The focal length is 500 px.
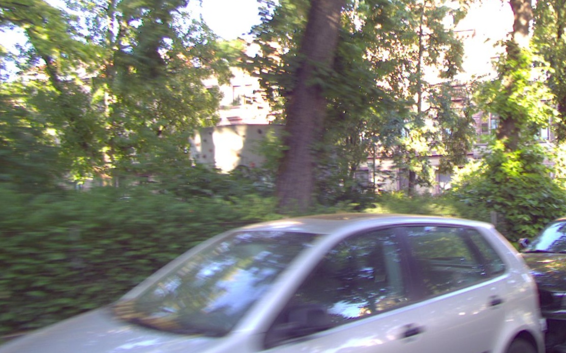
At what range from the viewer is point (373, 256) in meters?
4.44

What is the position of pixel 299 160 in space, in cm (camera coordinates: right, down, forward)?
(26, -22, 725)

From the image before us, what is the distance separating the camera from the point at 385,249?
175 inches

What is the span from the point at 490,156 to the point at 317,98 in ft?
18.3

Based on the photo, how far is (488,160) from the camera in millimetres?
10622

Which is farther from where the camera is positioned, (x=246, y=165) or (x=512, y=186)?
(x=512, y=186)

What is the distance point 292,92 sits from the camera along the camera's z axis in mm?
7496

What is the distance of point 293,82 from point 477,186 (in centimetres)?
506

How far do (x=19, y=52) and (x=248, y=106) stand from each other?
325cm

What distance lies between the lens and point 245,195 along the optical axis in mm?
6420

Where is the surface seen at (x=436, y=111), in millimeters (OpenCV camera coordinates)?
(6434, -2607, 20726)

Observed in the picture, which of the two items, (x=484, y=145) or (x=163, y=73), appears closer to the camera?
(x=163, y=73)

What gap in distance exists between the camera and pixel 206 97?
2352cm

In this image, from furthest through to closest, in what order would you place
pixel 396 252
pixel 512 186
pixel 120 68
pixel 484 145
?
pixel 484 145
pixel 512 186
pixel 120 68
pixel 396 252

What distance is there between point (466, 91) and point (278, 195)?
1799 cm

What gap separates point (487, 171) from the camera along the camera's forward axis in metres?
11.1

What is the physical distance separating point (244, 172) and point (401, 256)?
479 centimetres

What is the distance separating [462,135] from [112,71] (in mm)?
17808

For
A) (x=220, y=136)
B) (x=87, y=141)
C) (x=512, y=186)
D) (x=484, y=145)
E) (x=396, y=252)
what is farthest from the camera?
(x=87, y=141)

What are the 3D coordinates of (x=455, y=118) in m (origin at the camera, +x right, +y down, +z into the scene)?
(8.27, -2.67, 23.53)

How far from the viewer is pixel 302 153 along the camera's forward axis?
7263mm

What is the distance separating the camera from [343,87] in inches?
275

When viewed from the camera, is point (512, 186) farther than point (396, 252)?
Yes
